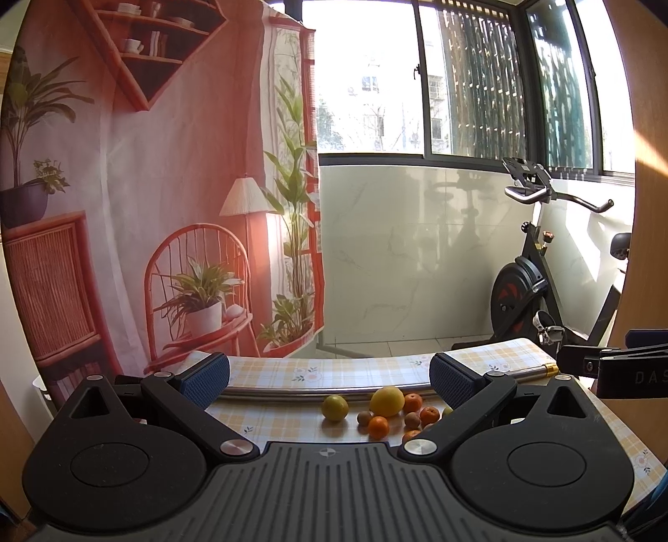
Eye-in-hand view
Depth to the surface at [399, 353], please.

5.5 feet.

The surface at [566, 242] is how far from the camera?

4.0 feet.

Between the surface at [380, 171] and the surface at [174, 270], which is nearer the lens?

The surface at [174, 270].

Is the surface at [360, 16] less than 7 feet away from where the picture was taken?

Yes.

How far off is the surface at [582, 242] from whoever took this picture?

3.7 feet.

how far between the surface at [380, 171] and the surface at [174, 270]

3.7 feet.

dist the surface at [566, 242] to the surface at [360, 16]?

5.6 feet.

How far from the camera would you say the surface at [217, 124] is?

2.7 feet.

